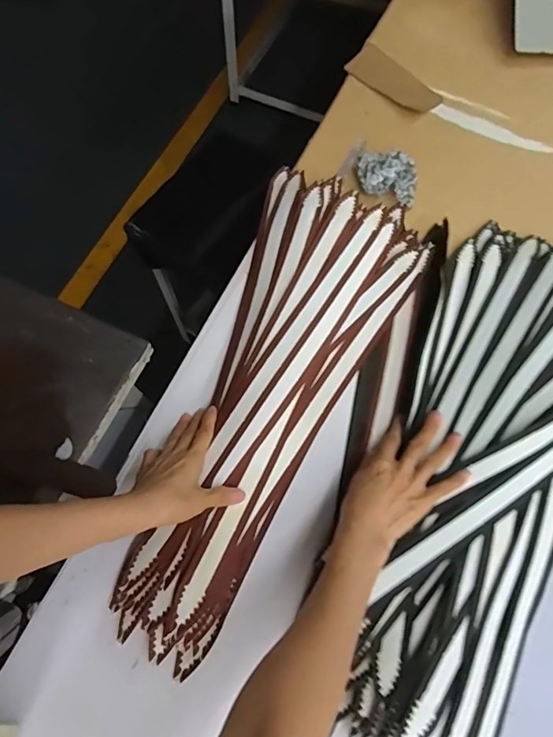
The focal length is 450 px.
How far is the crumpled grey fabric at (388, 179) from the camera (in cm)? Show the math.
Endpoints: (355, 176), (416, 176)
Actual size: about 9.0 cm
Size in the image = 416 - 355 = 61 px
Distance = focal length * actual size / size in the image = 450 * 9.0 / 61 = 66.4 cm
